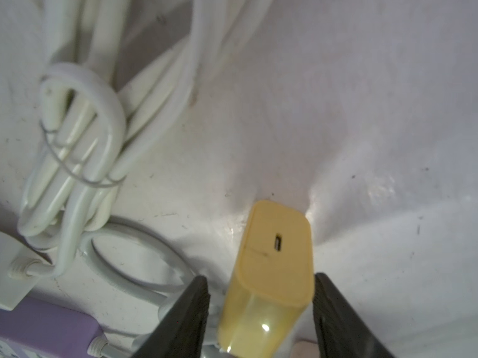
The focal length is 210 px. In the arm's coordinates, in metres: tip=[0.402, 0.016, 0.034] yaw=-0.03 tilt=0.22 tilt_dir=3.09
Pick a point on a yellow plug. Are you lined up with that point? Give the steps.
Yellow plug: pixel (271, 286)
Going straight down, the gripper lands at: (259, 287)
Gap right in the image ~ 0.008 m
Gap up in the image ~ 0.027 m
Image right, in the arm's axes = (cos(yaw), sin(yaw)) = (cos(-0.03), sin(-0.03)) = (1.000, -0.030)
Image up, in the arm's axes = (-sin(yaw), cos(yaw)) = (0.030, 1.000)
Move = gap right * image right + gap up * image up = 0.008 * (1.000, -0.030) + 0.027 * (0.030, 1.000) = (0.009, 0.027) m
New position = tip + move = (0.402, 0.016) + (0.009, 0.027) = (0.411, 0.043) m
Length of the move = sqrt(0.009**2 + 0.027**2) = 0.028 m
Lined up (within 0.02 m)? 0.028 >= 0.02, so no
